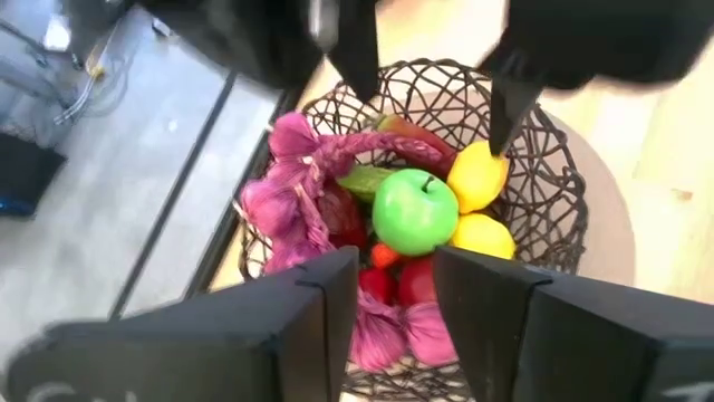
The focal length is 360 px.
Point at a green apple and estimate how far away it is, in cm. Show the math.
Location: (415, 210)
Opposite edges: (372, 212), (459, 212)
Size in pixels = 459 - 372 = 87 px
True size ≈ 7.8 cm
Depth = focal length * true size / size in pixels = 360 * 7.8 / 87 = 32.3 cm
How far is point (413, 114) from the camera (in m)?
0.417
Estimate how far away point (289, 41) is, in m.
0.079
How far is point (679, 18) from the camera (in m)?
0.066
